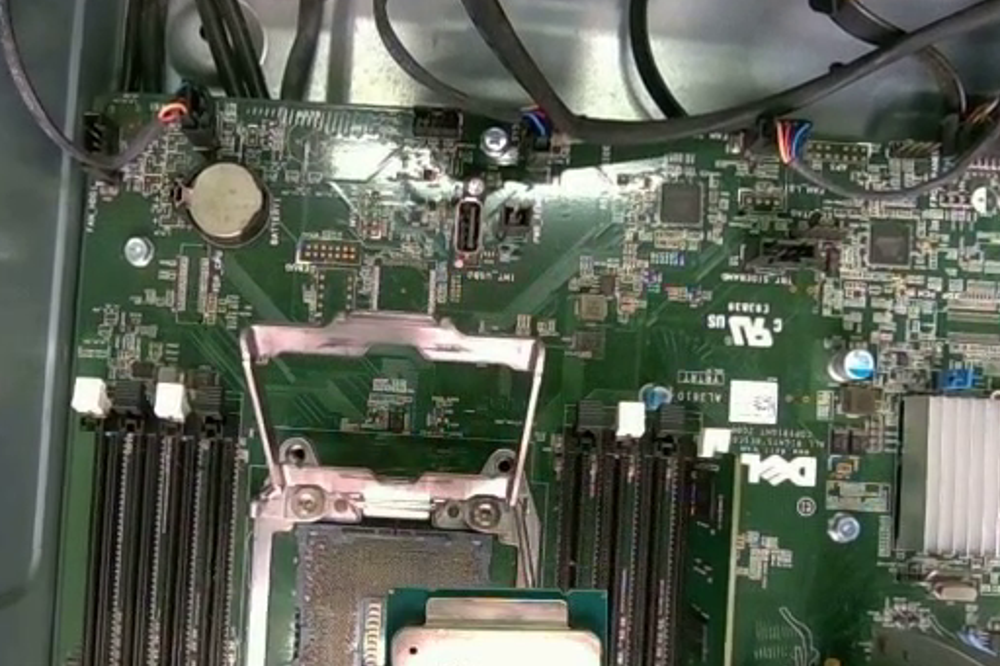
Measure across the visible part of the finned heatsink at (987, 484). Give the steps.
Actual size ≈ 4.1 cm
Endpoints: (985, 557), (991, 399)
Apparent size = sqrt((991 - 985)^2 + (557 - 399)^2) = 158 px
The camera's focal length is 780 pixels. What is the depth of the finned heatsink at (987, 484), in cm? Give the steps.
Depth = focal length * actual size / apparent size = 780 * 4.1 / 158 = 20.2 cm
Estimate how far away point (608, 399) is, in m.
0.210
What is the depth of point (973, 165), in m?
0.209
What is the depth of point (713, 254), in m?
0.210
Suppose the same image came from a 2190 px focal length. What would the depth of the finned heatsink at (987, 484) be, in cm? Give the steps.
Depth = focal length * actual size / apparent size = 2190 * 4.1 / 158 = 56.8 cm
